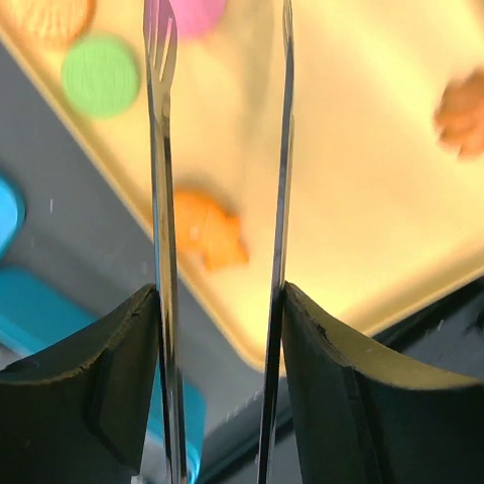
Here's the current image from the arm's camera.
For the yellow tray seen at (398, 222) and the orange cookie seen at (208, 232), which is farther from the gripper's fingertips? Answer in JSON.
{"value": "yellow tray"}
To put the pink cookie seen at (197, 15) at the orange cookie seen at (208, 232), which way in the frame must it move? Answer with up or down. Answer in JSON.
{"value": "down"}
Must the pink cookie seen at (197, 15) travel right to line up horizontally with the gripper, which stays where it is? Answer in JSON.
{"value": true}
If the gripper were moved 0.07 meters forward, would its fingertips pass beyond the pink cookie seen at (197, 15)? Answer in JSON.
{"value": false}
